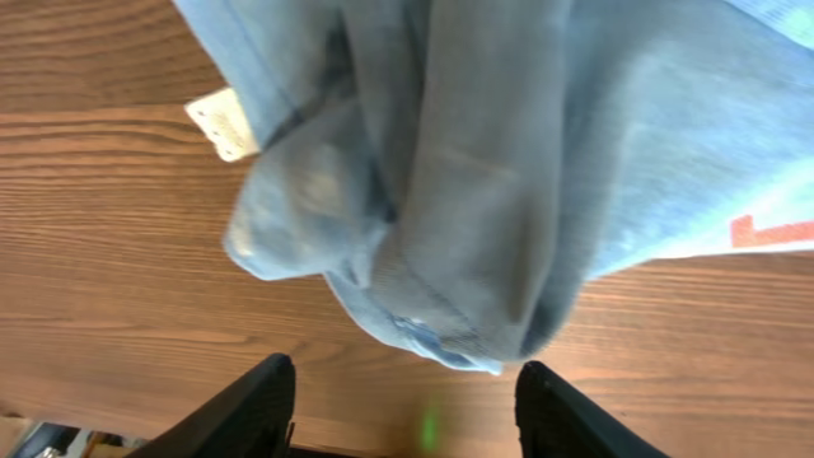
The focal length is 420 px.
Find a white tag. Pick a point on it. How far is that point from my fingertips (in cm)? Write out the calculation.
Where the fingertips would meet: at (404, 376), depth ≈ 9.5 cm
White tag: at (216, 113), depth ≈ 15.6 cm
Forward = object depth − fingertip depth = 15.6 − 9.5 = 6.1 cm
Right of the fingertips ≈ -7.2 cm
Down from the fingertips ≈ -7.8 cm
Straight-line distance = √(forward² + right² + down²) = √(6.1² + (-7.2)² + (-7.8)²) = 12.2 cm
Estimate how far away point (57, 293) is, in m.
0.285
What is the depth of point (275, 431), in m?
0.084
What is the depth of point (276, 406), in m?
0.084
